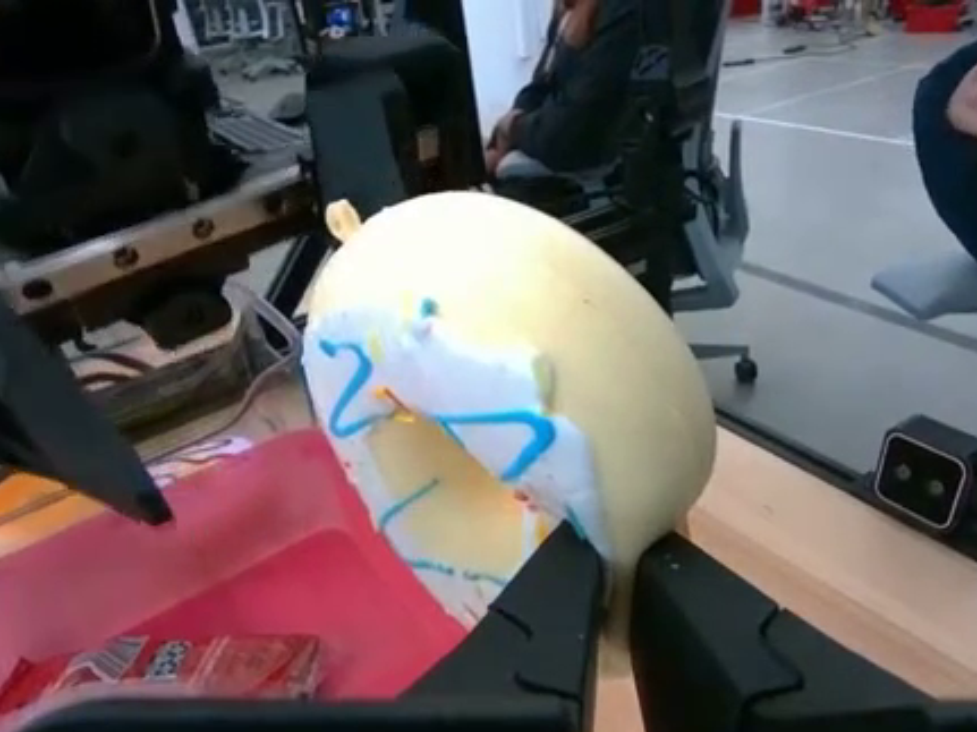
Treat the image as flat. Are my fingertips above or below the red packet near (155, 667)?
The fingertips appear above the red packet near (155, 667) in the image.
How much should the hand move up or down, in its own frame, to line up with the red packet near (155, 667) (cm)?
Move 16.7 cm down.
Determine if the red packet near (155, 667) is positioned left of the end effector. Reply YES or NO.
YES.
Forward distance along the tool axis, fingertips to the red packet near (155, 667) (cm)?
That'd be 17.7 cm.
